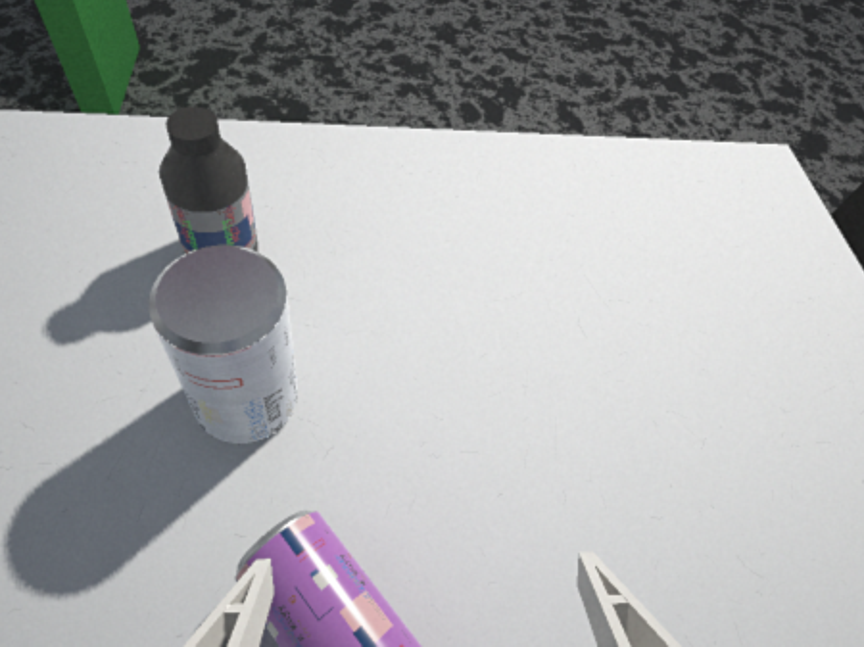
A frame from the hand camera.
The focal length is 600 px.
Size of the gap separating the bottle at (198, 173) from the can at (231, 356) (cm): 6.7
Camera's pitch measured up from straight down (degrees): 33
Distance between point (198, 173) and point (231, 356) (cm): 14.2
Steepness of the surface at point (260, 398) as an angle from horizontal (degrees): 90
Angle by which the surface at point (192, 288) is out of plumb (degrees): 90
